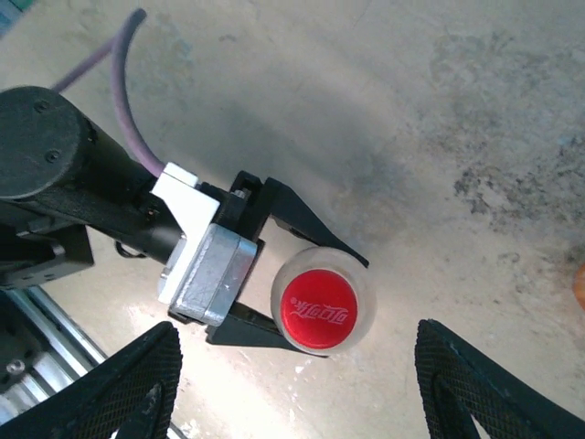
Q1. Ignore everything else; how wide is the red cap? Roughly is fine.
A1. 28 mm

